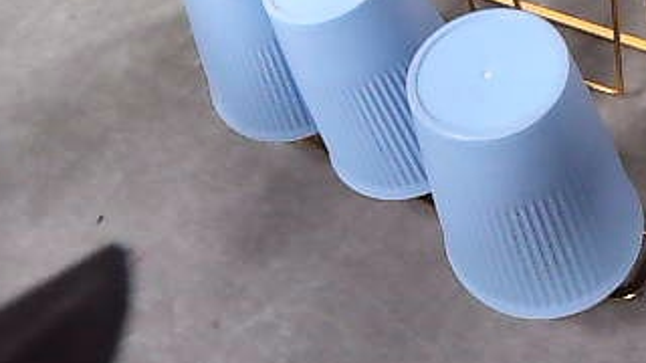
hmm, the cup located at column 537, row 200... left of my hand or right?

I'm going with right.

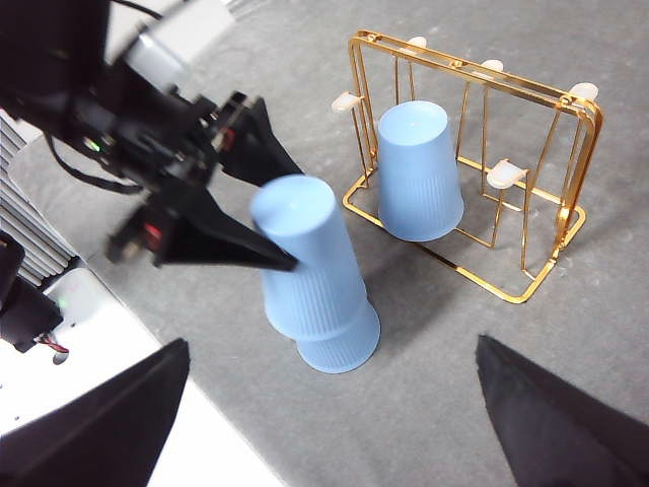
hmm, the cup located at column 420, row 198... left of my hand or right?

I'm going with right.

